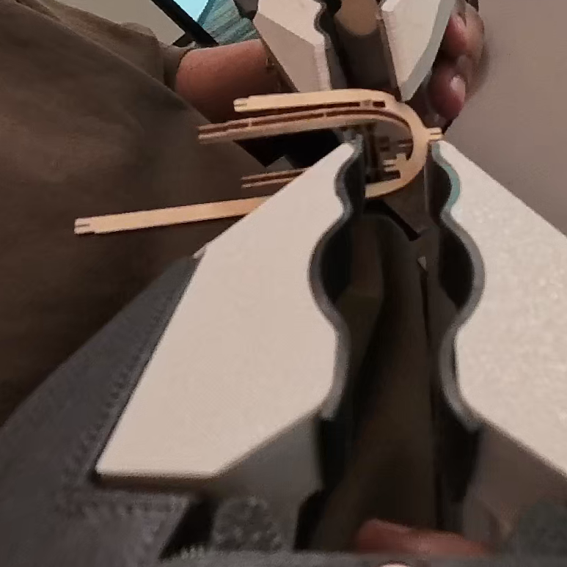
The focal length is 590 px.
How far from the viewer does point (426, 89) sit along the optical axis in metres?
0.201

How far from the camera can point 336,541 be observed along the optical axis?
0.216m

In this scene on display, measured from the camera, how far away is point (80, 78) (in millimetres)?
307

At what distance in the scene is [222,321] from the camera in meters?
0.088

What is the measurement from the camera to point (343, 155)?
121mm

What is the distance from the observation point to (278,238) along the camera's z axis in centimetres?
10.1
